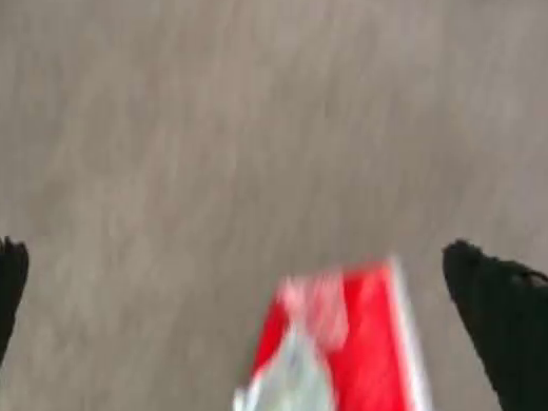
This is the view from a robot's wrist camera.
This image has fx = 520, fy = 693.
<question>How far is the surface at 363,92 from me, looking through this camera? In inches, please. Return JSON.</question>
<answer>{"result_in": 12.7}</answer>
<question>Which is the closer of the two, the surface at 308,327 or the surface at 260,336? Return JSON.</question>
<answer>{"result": "surface at 308,327"}</answer>
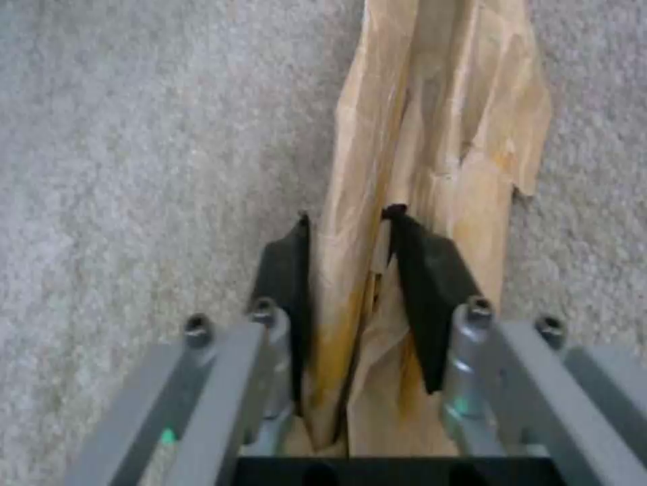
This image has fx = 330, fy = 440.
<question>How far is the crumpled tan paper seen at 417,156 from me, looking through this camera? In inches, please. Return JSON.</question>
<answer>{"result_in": 4.7}</answer>
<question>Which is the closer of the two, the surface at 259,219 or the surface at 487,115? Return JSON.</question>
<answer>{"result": "surface at 487,115"}</answer>
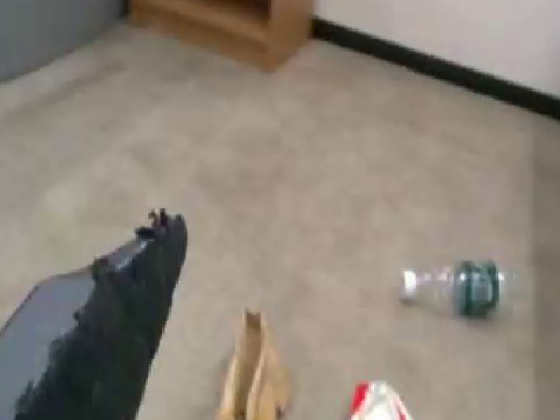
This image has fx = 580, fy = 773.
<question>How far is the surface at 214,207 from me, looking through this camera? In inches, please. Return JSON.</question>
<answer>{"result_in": 39.6}</answer>
